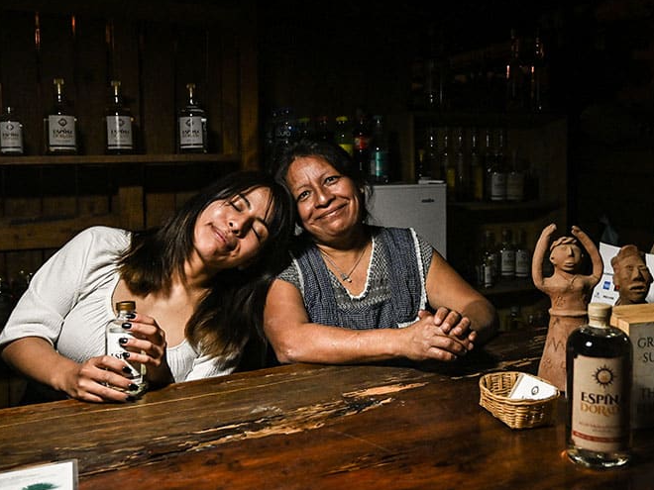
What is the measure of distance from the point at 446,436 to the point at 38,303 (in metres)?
1.08

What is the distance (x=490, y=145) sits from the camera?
3784 millimetres

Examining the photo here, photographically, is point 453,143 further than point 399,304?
Yes

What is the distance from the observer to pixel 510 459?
3.54ft

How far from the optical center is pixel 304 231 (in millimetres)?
2054

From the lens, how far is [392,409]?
130 cm

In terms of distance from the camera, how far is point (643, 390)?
1.19 m

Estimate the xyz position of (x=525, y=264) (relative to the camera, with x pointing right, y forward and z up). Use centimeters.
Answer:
(103, 367, -10)

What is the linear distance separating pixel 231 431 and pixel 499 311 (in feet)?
9.00

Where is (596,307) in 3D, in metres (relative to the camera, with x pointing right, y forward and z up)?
(0.39, 1.03, -0.09)

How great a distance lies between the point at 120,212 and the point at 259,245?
4.39 feet

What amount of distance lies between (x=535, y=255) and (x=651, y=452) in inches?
15.4

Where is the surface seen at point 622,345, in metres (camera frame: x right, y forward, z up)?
(0.43, 1.03, -0.15)

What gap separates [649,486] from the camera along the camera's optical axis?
100 cm

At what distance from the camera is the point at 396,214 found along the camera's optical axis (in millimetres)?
3038

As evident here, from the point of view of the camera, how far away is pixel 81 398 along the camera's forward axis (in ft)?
4.41

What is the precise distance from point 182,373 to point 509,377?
786 mm

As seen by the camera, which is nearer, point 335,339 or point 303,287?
point 335,339

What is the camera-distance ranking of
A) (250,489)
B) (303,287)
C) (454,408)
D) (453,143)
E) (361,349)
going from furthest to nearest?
(453,143) → (303,287) → (361,349) → (454,408) → (250,489)

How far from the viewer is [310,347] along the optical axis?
5.24ft

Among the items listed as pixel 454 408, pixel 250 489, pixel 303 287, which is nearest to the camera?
pixel 250 489
